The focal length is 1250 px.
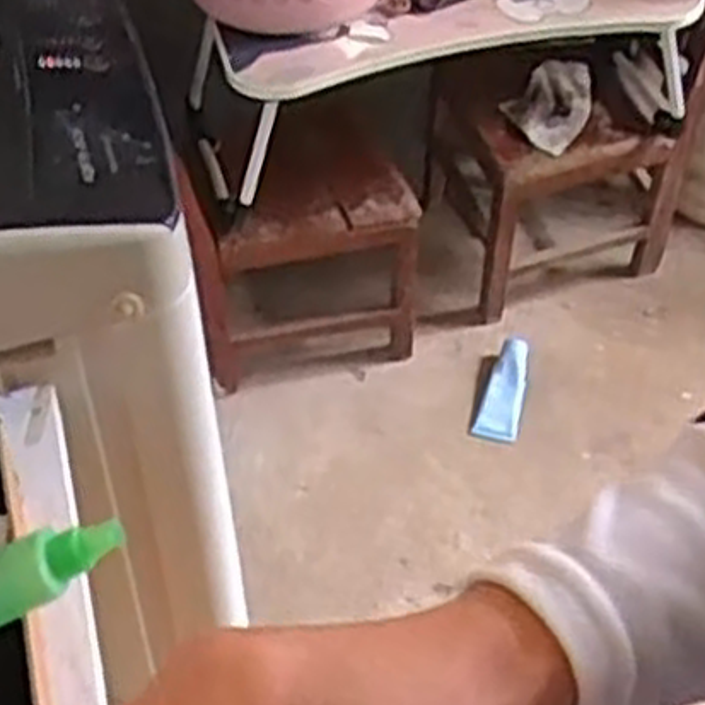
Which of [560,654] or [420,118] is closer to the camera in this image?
[560,654]

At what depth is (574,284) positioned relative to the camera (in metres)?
1.901

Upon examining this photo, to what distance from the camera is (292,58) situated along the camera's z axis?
1460 millimetres

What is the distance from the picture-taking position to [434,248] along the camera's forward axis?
1.954 m

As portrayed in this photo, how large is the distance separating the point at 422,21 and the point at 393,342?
1.646 ft

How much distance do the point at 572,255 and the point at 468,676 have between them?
157.4cm

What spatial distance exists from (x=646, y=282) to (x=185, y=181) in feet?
2.500

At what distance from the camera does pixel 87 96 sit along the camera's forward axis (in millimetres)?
908

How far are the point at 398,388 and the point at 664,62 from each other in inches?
23.45

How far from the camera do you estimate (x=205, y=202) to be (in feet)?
5.301

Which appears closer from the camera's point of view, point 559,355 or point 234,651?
point 234,651

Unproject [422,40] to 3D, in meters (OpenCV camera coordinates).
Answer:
(0.085, -0.375, 1.479)

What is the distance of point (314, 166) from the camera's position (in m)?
1.750

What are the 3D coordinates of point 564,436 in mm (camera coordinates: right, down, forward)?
(289, 112, 1780)

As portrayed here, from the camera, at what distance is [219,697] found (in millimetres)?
301

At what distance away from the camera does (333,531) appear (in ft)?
5.461

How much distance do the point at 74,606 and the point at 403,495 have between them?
0.994m

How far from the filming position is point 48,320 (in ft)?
2.776

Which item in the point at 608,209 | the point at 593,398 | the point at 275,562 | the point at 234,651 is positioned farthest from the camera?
the point at 608,209

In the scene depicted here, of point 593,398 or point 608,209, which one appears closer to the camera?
point 593,398

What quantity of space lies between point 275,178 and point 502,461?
1.630 feet

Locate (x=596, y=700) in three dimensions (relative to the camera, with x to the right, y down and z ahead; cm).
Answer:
(6.3, 9.0, 34.6)

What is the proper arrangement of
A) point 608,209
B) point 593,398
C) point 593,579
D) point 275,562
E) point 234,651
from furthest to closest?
point 608,209
point 593,398
point 275,562
point 593,579
point 234,651
